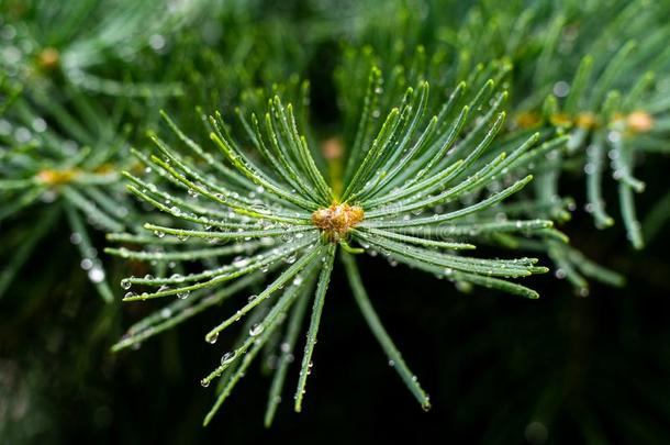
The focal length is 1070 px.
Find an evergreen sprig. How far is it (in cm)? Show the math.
Pixel: (317, 217)
Edge pixels: (123, 282), (558, 144)
Apparent span = sqrt((558 - 123)^2 + (282 - 144)^2) = 456 px
True span ≈ 7.8 cm
Distance from the camera = focal length * true span / apparent span = 1070 * 7.8 / 456 = 18.3 cm
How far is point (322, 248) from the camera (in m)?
0.180
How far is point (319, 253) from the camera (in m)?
0.180
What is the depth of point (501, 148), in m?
0.214
